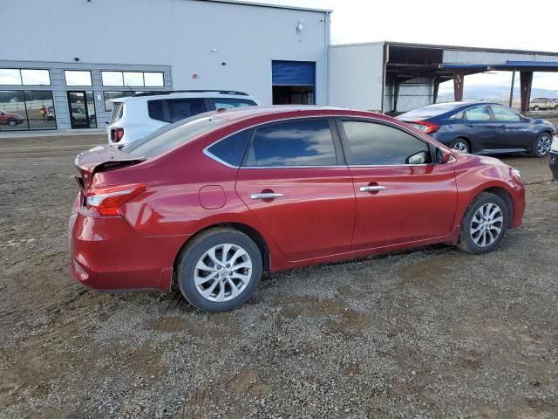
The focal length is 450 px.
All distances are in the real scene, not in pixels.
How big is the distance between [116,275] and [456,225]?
334 cm

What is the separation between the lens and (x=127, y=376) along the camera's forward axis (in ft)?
9.46

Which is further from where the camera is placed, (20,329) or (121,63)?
(121,63)

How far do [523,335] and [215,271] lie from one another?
2341 millimetres

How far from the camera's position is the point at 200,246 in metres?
3.50

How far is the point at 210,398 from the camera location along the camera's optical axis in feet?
8.77

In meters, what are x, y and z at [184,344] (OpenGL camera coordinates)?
(-0.68, -0.96, -3.24)

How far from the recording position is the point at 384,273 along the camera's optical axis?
14.6 feet

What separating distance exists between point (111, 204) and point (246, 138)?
118 cm

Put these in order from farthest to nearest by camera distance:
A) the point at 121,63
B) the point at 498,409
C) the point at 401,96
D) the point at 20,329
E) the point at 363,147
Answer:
1. the point at 401,96
2. the point at 121,63
3. the point at 363,147
4. the point at 20,329
5. the point at 498,409

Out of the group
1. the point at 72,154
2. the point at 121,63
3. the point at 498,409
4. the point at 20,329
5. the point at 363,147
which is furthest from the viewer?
the point at 121,63

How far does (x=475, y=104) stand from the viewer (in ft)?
34.6

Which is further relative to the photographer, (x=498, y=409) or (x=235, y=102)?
(x=235, y=102)

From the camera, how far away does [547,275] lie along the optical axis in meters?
4.32

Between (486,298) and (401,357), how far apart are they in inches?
51.3

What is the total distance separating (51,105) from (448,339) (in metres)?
28.3

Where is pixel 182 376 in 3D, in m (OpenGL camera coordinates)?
(-0.61, -1.06, -2.88)

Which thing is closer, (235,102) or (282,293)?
(282,293)

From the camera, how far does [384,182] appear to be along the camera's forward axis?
13.7 ft

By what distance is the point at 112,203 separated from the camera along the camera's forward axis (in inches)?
129

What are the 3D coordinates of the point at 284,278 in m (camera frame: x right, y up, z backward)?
(0.05, -0.67, -4.38)

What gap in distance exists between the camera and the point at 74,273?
141 inches

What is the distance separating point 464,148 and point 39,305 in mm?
9234
